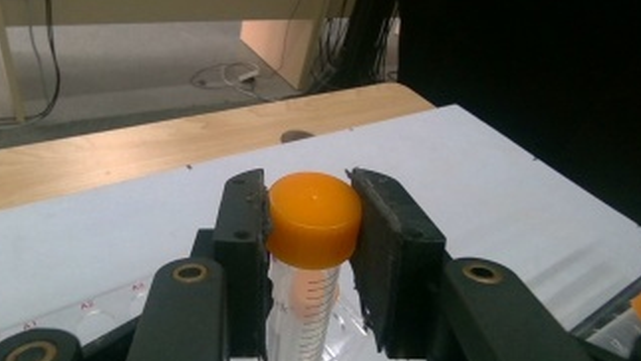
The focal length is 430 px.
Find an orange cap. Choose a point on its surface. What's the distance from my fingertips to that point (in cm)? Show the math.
Where the fingertips would meet: at (302, 224), depth ≈ 11.2 cm
Orange cap: at (314, 203), depth ≈ 9.9 cm
Forward = object depth − fingertip depth = 9.9 − 11.2 = -1.3 cm
Right of the fingertips ≈ 0.1 cm
Down from the fingertips ≈ -0.6 cm
Straight-line distance = √(forward² + right² + down²) = √((-1.3)² + 0.1² + (-0.6)²) = 1.4 cm
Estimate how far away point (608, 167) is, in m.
0.95
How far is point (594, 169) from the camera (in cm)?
97.7
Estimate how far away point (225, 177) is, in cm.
38.6
